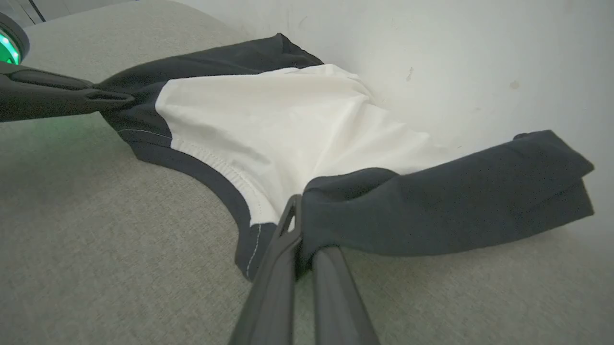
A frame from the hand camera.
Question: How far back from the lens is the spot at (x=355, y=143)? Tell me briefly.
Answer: 21.4 centimeters, roughly.

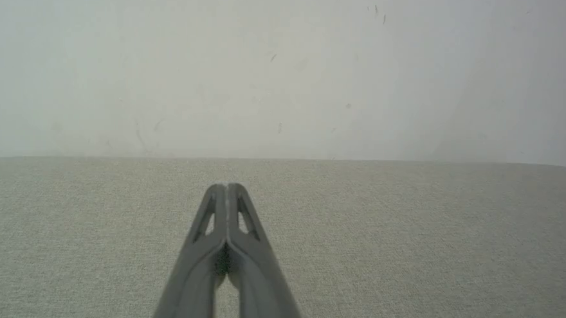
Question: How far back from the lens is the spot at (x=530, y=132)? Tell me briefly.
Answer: 72.7 centimeters, roughly.

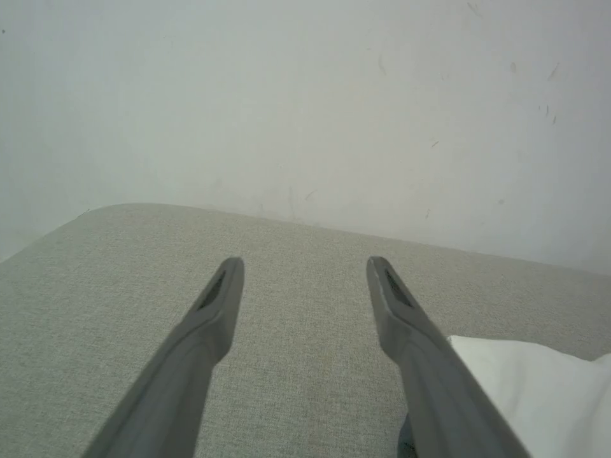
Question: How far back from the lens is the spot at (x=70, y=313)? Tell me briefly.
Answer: 26.8 centimeters, roughly.

